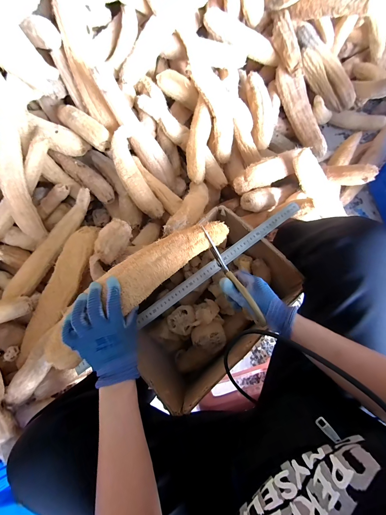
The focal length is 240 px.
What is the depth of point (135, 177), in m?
0.701
